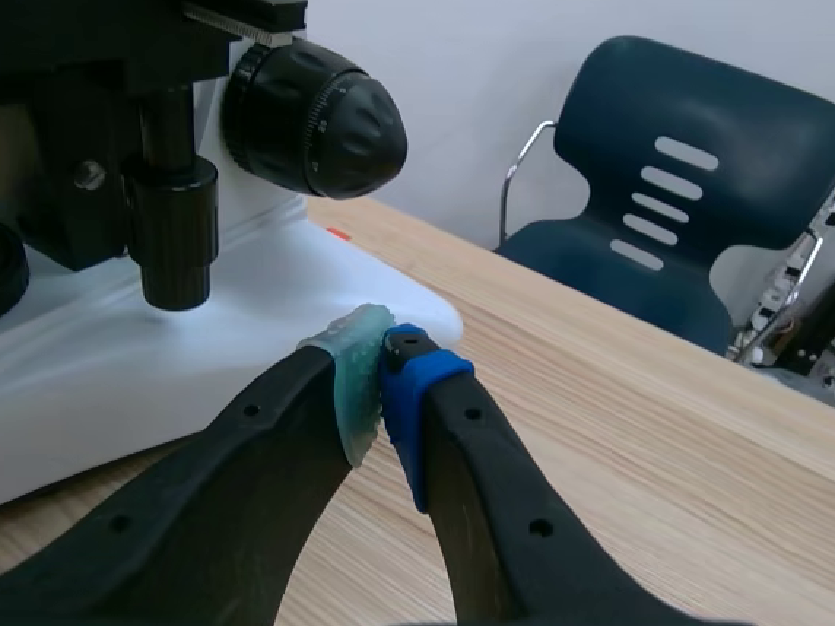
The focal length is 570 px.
If you ran np.flipud on the photo, which side would the microscope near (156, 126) appear on, right or left? Left
Which side of the microscope would you tap to send it toward the middle of the picture, left or right? Left
